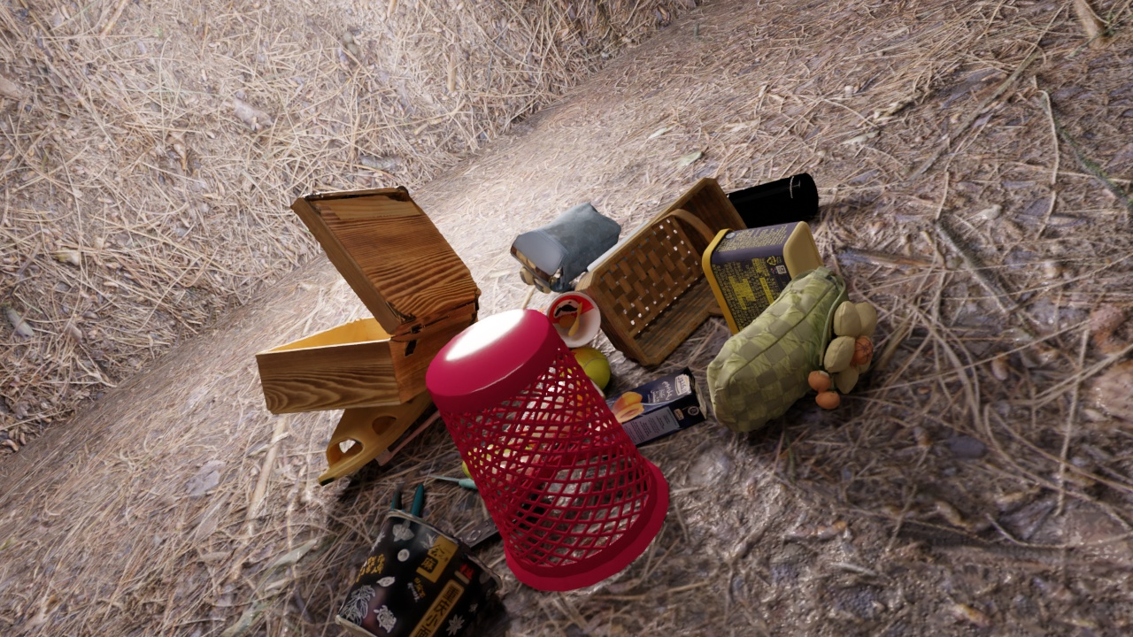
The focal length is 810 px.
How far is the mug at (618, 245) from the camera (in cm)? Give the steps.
Endpoints: (653, 217), (581, 289)
Physical size ≈ 16.1 cm
Size in pixels = √((653 − 581)² + (289 − 217)²) = 102 px
Distance from the camera = focal length × physical size / size in pixels = 810 × 16.1 / 102 = 127.9 cm
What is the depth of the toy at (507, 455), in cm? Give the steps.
Endpoints: (461, 470), (534, 445)
Physical size ≈ 9.0 cm
Size in pixels = √((534 − 461)² + (470 − 445)²) = 77 px
Distance from the camera = focal length × physical size / size in pixels = 810 × 9.0 / 77 = 94.7 cm
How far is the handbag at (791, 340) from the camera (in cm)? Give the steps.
Endpoints: (729, 429), (868, 303)
Physical size ≈ 18.6 cm
Size in pixels = √((868 − 729)² + (429 − 303)²) = 188 px
Distance from the camera = focal length × physical size / size in pixels = 810 × 18.6 / 188 = 80.1 cm
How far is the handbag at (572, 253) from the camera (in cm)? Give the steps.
Endpoints: (521, 277), (620, 226)
Physical size ≈ 19.5 cm
Size in pixels = √((620 − 521)² + (277 − 226)²) = 111 px
Distance from the camera = focal length × physical size / size in pixels = 810 × 19.5 / 111 = 142.3 cm
